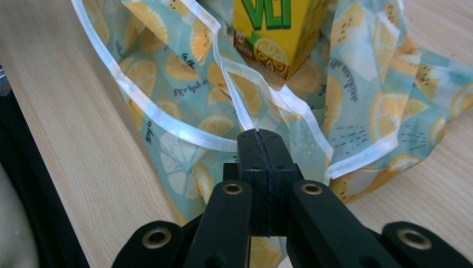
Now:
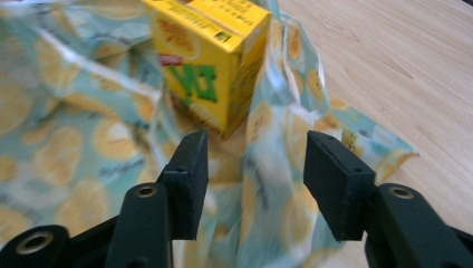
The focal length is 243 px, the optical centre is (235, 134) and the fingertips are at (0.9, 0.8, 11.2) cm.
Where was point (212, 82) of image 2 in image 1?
[289, 2]
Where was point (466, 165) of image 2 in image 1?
out of view
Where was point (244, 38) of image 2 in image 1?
out of view
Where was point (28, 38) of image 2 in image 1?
out of view
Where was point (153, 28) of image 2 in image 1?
out of view
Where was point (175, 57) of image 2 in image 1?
out of view
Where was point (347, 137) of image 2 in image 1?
[420, 69]
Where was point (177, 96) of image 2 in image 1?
[242, 35]
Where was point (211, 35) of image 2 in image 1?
out of view
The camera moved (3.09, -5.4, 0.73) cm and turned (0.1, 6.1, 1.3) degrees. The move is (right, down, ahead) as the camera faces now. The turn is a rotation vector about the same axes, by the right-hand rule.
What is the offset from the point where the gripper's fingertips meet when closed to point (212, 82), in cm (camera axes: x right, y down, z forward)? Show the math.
Match in image 1: (289, 2)
Lens distortion: small
With the camera's turn undone = (289, 2) rotated by (-0.1, -6.1, -1.3) degrees = (259, 4)
Shift in y = 4 − 82 = -78 px
Pixels from centre = 4 − 134 = -130 px
Depth = (focal length × move down − pixels from centre × move ahead) / shift = (243 × (-5.4) − (-130) × 0.73) / (-78) = (-1312.2 − (-94.9)) / (-78) = -1217.3 / (-78) = 15.6 cm
Right of the camera = (x − centre x) × depth / focal length = (212 − 235) × 15.6 / 243 = -1.5 cm
Down from the camera = (y − centre y) × depth / focal length = (82 − 134) × 15.6 / 243 = -3.3 cm
From the fingertips = (right, down, depth) − fingertips = (-1.5, -3.3, 15.6) − (0.9, 0.8, 11.2) = (-2.4, -4.1, 4.4) cm
Is that point where the fingertips would close? no
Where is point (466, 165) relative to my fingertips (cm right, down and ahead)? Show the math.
Match in image 1: out of view, so can't triangulate
Depth ≈ 21.7 cm
Right of the camera ≈ 20.9 cm
Down from the camera ≈ 2.8 cm
From the fingertips = (right, down, depth) − fingertips = (20.9, 2.8, 21.7) − (0.9, 0.8, 11.2) = (20.0, 2.0, 10.5) cm
Is that point where the fingertips would close? no
